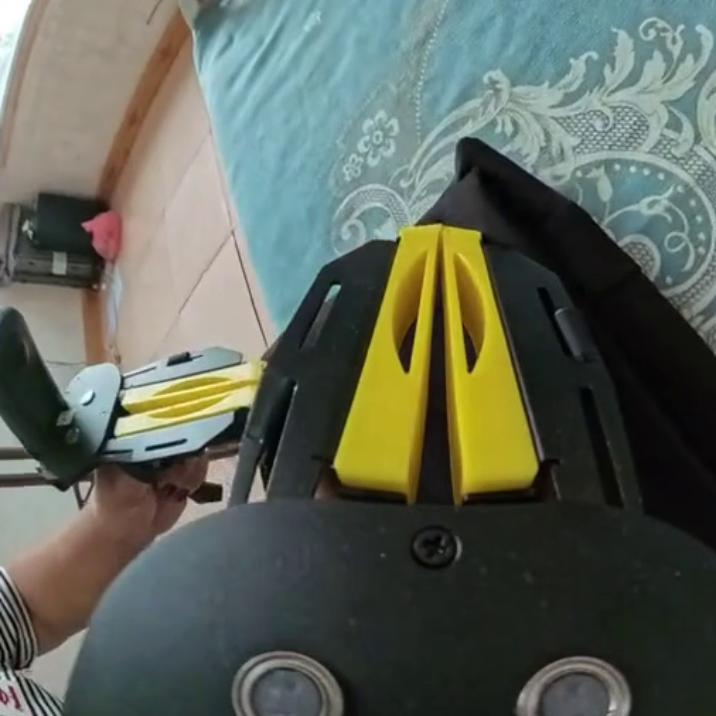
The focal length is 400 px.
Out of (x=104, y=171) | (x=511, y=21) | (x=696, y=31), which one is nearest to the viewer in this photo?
(x=696, y=31)

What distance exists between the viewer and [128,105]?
2844 mm

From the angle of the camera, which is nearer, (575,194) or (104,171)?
(575,194)

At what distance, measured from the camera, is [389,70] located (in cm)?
31.5

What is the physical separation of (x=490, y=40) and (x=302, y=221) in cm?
25.8

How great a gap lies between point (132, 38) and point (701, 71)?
372.0cm

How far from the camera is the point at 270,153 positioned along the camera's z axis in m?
0.434

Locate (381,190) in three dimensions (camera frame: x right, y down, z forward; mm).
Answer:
(18, -148, 335)

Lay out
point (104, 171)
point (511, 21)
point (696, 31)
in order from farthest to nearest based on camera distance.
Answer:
point (104, 171) > point (511, 21) > point (696, 31)

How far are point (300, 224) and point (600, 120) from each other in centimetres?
30.5

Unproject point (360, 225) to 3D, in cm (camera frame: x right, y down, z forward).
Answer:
(0.0, -11.9, 35.2)

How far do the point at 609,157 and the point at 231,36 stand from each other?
620 millimetres

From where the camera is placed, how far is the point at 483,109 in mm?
261

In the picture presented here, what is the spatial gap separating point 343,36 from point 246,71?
193 mm

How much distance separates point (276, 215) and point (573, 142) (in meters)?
0.324

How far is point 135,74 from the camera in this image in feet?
8.498

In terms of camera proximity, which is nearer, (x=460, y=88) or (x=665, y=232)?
(x=665, y=232)

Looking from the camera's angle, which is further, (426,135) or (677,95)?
(426,135)

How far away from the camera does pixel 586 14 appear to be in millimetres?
183

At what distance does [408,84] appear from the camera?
0.304 m

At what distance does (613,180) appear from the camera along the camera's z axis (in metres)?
0.206

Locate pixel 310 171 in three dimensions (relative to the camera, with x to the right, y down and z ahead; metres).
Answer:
(-0.056, -0.191, 0.392)

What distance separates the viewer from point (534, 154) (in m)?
0.240
